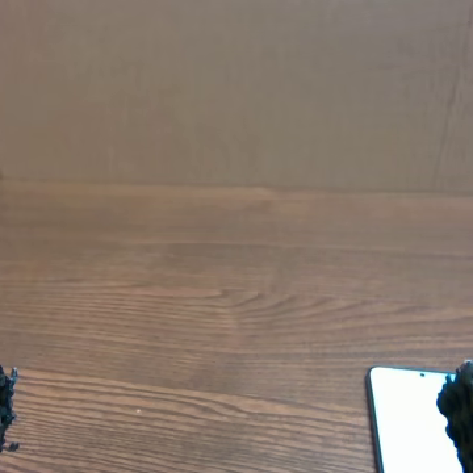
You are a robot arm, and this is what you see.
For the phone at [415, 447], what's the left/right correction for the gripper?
The arm's lateral step to align the jaws with the phone at [415, 447] is 0.122 m right.
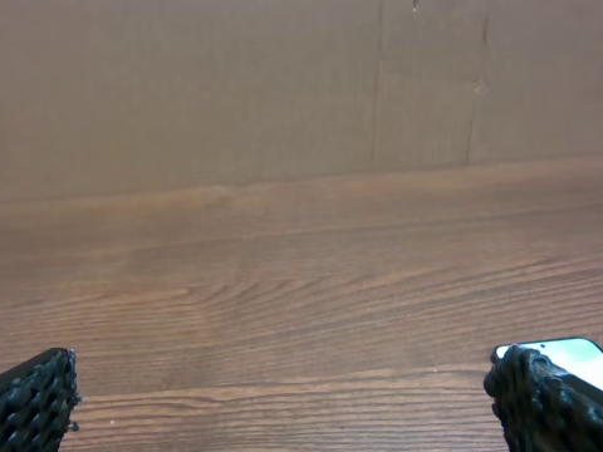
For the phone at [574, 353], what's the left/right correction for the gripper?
The arm's lateral step to align the jaws with the phone at [574, 353] is 0.219 m right.
